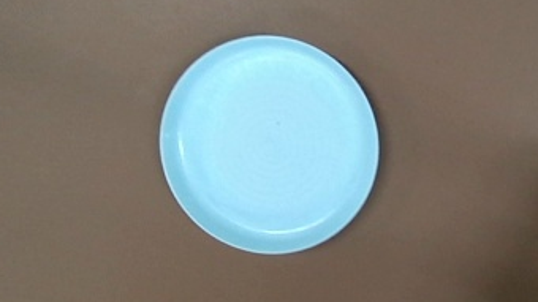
Operator: Planning a pinch grasp: is the light blue plate at pixel [268, 122] narrower than the 40 centimetres finger gap? Reply YES or NO.
Robot: YES
